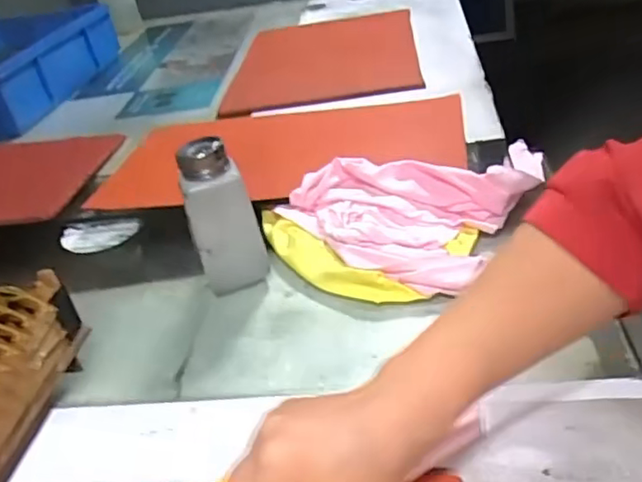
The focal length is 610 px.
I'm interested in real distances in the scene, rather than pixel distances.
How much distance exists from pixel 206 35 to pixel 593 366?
1.14 metres

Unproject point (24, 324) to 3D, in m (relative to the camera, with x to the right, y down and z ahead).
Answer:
(-0.202, 0.057, 0.437)

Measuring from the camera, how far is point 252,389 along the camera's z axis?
436 mm

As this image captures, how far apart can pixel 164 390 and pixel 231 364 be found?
50 millimetres

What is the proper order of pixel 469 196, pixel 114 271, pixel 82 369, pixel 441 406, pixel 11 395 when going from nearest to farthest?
1. pixel 441 406
2. pixel 11 395
3. pixel 82 369
4. pixel 469 196
5. pixel 114 271

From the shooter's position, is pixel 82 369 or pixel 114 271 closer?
pixel 82 369

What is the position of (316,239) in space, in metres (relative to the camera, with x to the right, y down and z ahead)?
(-0.003, -0.002, 0.552)

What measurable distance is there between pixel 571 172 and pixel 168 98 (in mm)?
723

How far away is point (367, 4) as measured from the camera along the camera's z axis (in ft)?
4.13

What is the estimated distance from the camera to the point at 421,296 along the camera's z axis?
1.570 ft

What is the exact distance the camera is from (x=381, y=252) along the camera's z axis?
49.6 cm

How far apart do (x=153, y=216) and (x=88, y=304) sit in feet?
0.40

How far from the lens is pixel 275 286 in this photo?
535 millimetres

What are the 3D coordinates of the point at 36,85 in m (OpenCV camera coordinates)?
(-0.423, -0.235, 0.928)

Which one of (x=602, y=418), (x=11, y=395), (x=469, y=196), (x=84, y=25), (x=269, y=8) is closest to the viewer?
(x=602, y=418)

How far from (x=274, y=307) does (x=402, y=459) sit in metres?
0.23

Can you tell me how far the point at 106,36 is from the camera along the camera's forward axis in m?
1.12

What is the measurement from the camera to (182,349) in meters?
0.49

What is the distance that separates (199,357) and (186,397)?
4.3 cm

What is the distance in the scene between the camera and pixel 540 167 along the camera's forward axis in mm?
639

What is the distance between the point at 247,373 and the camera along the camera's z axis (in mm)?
455

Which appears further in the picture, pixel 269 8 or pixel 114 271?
pixel 269 8

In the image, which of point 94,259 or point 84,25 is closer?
point 94,259
